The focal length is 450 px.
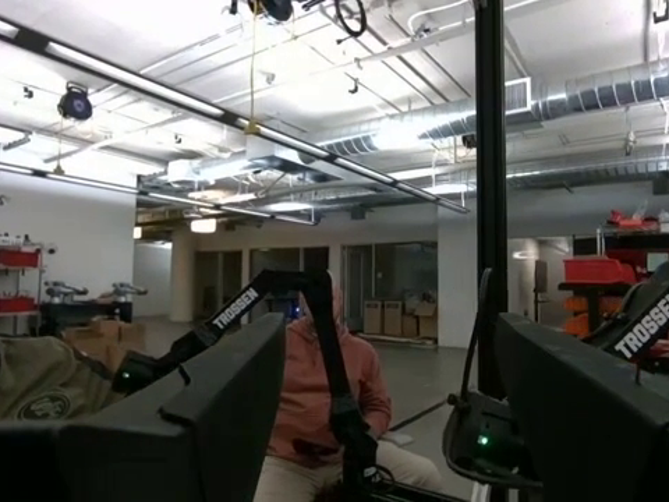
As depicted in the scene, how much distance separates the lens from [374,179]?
5184 mm

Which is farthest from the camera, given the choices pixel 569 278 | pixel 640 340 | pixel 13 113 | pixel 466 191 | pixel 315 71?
pixel 466 191

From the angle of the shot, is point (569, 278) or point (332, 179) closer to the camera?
point (569, 278)

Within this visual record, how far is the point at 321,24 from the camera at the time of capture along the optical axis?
10.035 feet

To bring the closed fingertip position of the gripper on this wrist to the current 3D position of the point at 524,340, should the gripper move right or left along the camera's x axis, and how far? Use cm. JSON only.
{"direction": "right", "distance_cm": 2.5}

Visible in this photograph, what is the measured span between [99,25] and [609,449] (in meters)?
3.77

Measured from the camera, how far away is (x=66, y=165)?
5214mm

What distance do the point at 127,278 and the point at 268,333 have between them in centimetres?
596.7

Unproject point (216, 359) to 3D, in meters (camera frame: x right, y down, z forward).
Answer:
(-0.020, 0.019, 0.078)

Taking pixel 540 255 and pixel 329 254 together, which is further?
pixel 329 254

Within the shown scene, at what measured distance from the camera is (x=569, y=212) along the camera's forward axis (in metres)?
4.88

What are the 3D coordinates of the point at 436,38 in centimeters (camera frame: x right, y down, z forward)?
(68.9, -142.4, 299.1)

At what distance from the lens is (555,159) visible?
4582mm

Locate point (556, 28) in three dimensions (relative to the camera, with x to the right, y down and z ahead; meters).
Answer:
(1.523, -1.522, 3.022)

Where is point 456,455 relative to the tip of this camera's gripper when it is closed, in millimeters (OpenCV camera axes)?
(105, 179, 322)

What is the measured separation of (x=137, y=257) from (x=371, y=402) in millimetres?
4824

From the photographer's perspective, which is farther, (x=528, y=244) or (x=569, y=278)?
(x=528, y=244)

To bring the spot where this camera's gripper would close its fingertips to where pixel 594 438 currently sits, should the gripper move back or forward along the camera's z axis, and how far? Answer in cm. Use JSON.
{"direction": "back", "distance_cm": 4.0}

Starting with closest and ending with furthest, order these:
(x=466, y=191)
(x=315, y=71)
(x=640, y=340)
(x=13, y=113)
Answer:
(x=640, y=340) < (x=315, y=71) < (x=13, y=113) < (x=466, y=191)

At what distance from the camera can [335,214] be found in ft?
18.55

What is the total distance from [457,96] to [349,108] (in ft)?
3.17

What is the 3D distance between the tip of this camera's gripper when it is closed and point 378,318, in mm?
5506

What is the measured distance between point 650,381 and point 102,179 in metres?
6.01

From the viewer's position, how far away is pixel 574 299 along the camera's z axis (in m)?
2.46

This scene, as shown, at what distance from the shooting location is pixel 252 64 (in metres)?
3.42

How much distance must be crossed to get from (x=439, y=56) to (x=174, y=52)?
1990 mm

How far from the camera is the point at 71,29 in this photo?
123.26 inches
